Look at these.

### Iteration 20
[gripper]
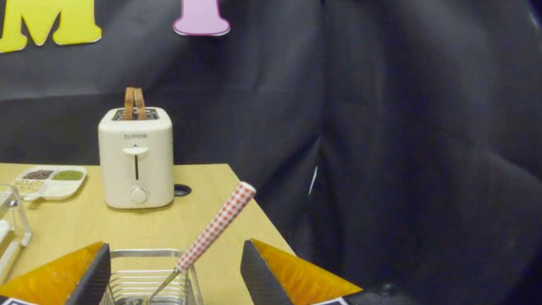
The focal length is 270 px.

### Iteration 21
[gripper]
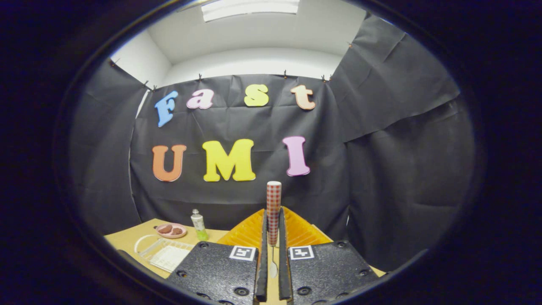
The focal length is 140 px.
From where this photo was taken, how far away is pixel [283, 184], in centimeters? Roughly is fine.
Roughly 90 centimeters from the viewpoint.

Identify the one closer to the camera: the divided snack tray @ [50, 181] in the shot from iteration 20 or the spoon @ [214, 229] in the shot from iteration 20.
Going with the spoon.

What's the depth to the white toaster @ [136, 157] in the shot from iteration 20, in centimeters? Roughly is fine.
I'd estimate 36 centimeters.

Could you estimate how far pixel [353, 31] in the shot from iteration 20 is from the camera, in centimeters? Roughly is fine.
It's roughly 69 centimeters from the lens.

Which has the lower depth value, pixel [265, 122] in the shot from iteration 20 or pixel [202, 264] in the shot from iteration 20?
Pixel [202, 264] in the shot from iteration 20, by the look of it.

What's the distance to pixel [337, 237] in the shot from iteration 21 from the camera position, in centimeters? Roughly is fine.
Depth: 86 centimeters.

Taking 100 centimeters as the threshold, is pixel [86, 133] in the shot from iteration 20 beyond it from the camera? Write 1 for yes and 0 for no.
0

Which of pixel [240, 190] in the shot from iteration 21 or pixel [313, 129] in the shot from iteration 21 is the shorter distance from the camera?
pixel [240, 190] in the shot from iteration 21

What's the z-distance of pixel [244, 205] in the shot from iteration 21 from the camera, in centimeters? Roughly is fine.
I'd say 83 centimeters.

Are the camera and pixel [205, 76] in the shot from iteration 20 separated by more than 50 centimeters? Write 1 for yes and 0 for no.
1

